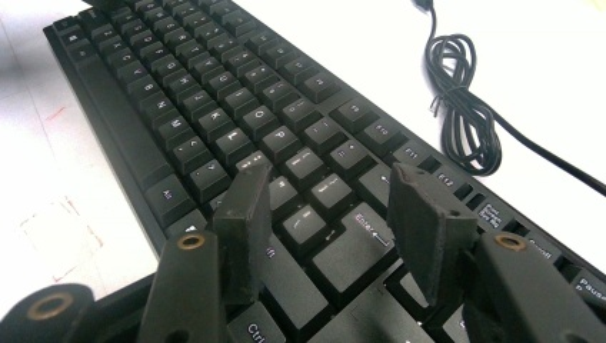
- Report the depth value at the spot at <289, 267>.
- About 0.118 m from the camera.
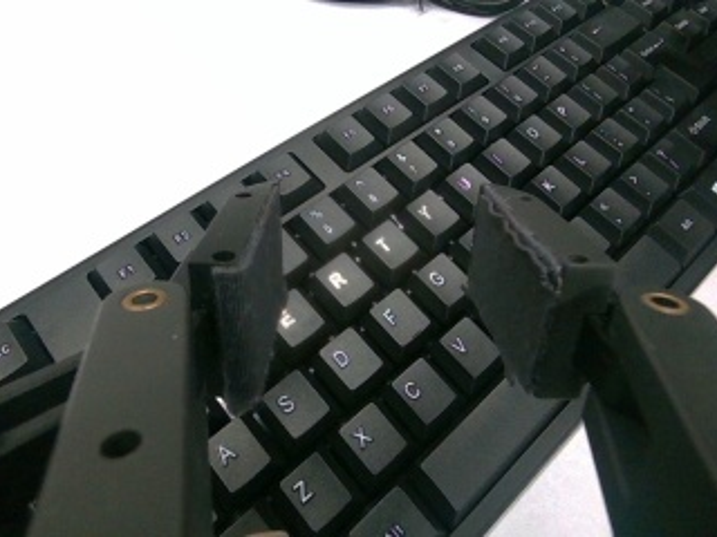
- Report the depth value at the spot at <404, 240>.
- About 0.150 m from the camera.
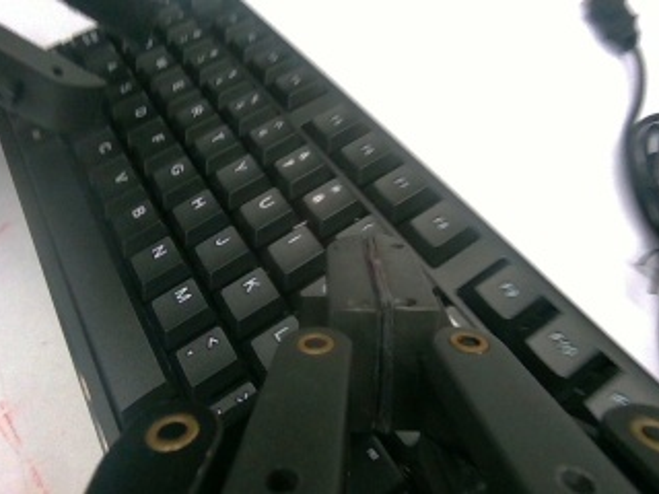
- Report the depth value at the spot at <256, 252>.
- About 0.143 m from the camera.
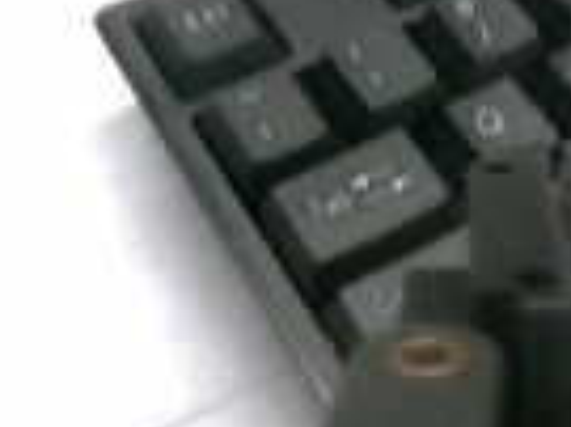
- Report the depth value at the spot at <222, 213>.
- About 0.136 m from the camera.
